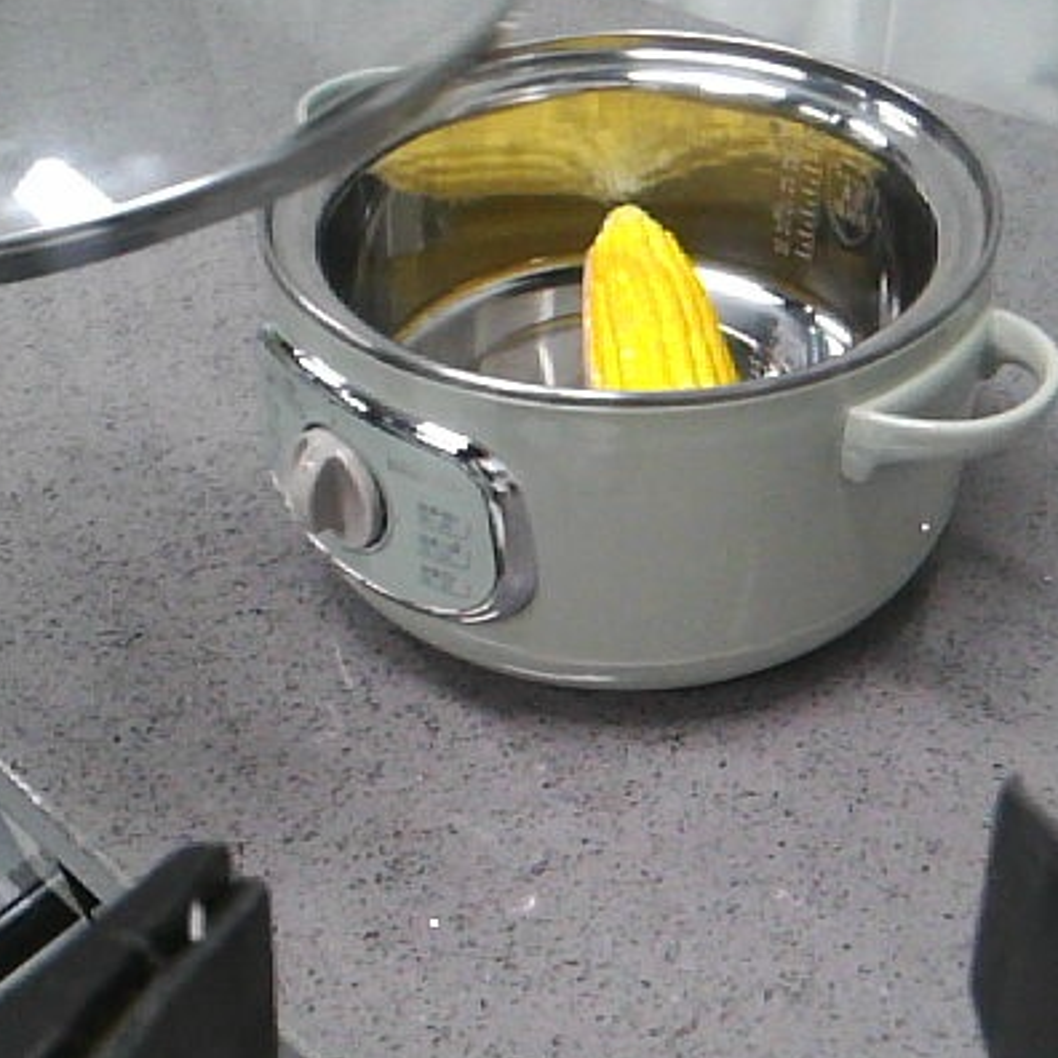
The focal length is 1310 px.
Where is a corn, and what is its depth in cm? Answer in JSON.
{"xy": [647, 319], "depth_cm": 45.1}
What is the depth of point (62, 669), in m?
0.459
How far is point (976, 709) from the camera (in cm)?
44.3
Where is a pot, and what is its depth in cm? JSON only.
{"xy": [554, 530], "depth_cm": 37.1}
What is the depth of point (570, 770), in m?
0.426
